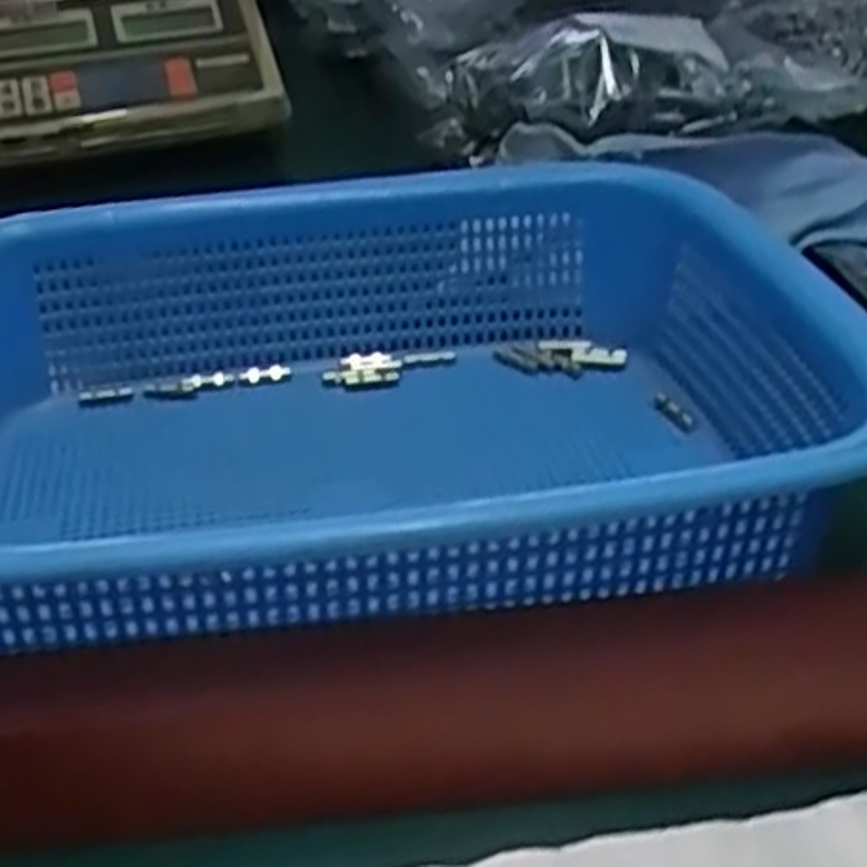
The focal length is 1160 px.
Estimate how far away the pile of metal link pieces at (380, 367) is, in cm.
45.4
